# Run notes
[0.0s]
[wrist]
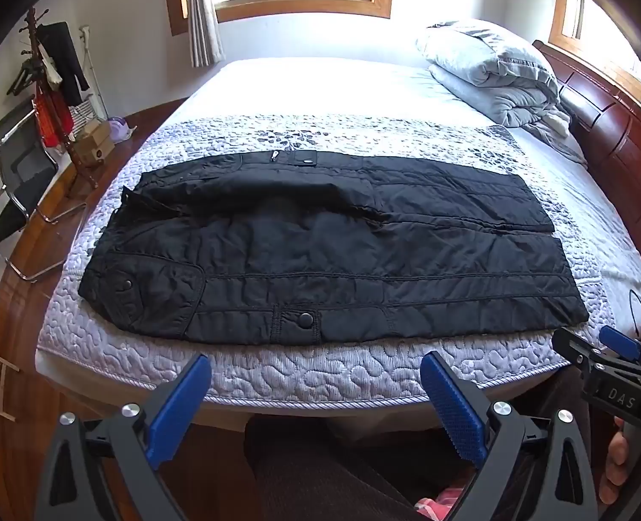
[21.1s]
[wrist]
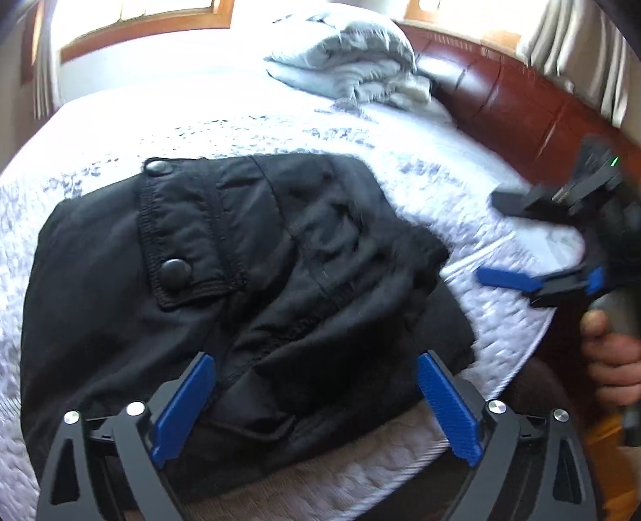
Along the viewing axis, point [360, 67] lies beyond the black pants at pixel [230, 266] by 71.3 centimeters.
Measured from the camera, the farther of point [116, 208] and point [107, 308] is point [116, 208].
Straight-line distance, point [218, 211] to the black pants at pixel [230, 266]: 4.1 centimeters.
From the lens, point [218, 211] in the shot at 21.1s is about 15.9 centimeters away.
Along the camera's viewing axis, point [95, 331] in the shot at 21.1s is 9.6 centimeters out.
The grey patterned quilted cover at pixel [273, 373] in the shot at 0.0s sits 21.9 centimeters from the camera.
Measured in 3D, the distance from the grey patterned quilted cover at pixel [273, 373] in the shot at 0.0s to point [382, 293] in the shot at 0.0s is 13.5 centimeters.
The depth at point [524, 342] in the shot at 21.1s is 26.0 centimeters.
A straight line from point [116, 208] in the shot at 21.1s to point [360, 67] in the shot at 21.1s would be 109.4 centimeters long.
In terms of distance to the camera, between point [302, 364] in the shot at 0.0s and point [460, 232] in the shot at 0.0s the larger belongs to point [460, 232] in the shot at 0.0s.
